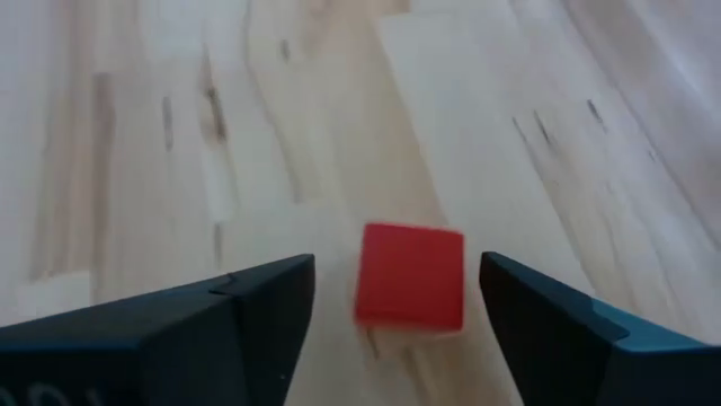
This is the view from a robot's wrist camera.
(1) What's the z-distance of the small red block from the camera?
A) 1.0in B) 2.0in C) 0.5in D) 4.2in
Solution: D)
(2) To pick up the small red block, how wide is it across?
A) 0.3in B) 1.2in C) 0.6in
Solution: B)
